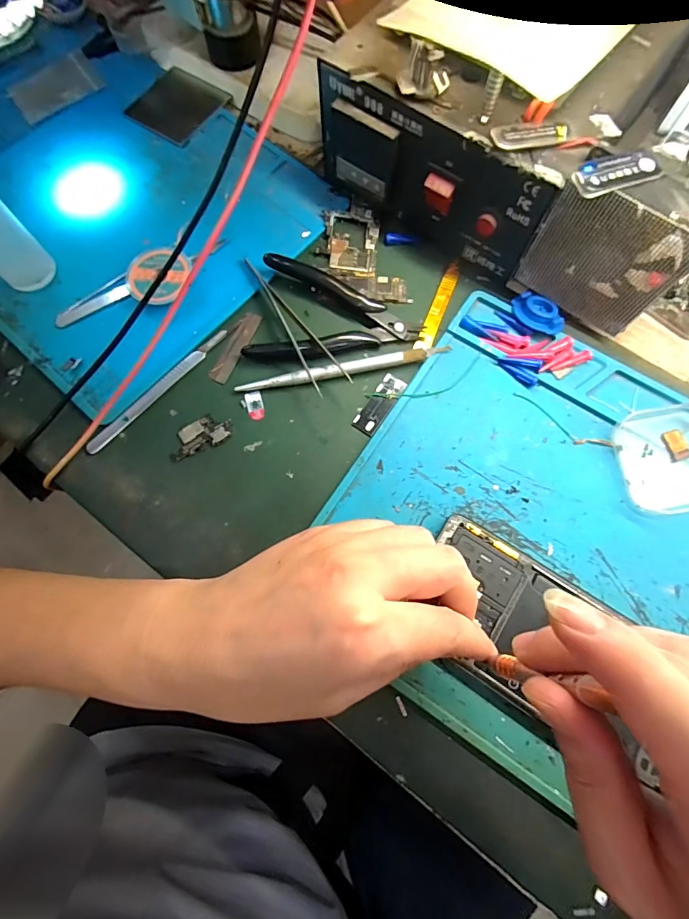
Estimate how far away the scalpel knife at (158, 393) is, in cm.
28.2
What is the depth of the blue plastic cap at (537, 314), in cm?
28.4
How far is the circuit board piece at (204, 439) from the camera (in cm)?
27.2
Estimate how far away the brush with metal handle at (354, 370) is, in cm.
27.8
